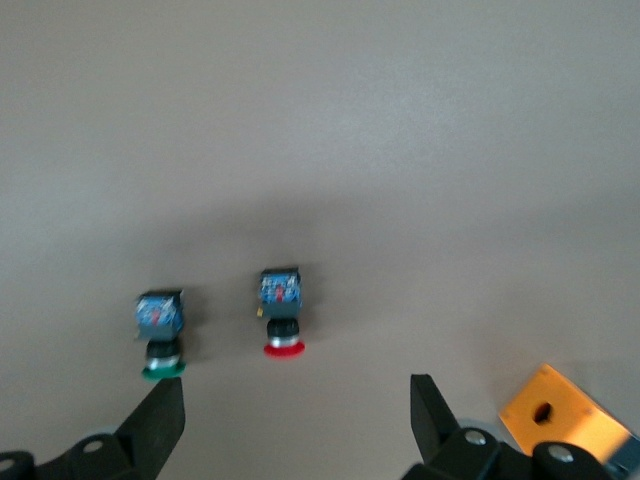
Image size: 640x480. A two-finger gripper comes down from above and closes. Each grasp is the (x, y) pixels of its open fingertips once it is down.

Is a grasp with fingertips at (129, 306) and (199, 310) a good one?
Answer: Yes

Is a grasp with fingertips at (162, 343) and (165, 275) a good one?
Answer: No

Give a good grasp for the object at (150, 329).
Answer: [[124, 312], [204, 311]]

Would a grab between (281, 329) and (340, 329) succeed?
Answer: No

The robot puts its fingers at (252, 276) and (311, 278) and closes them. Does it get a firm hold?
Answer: Yes

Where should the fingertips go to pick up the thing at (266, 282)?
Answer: [[252, 290], [312, 289]]

